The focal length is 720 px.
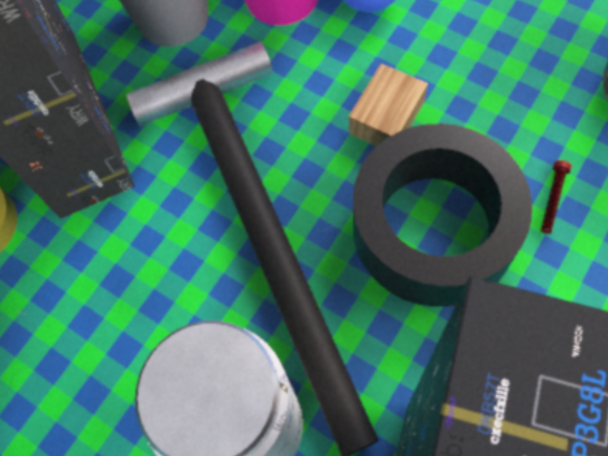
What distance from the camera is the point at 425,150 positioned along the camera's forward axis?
477mm

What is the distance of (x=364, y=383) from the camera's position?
1.544 feet

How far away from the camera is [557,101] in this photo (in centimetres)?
53.8

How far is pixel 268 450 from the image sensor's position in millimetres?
345

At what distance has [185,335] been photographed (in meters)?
0.346

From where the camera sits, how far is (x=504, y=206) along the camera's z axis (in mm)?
458

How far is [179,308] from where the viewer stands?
1.628 feet
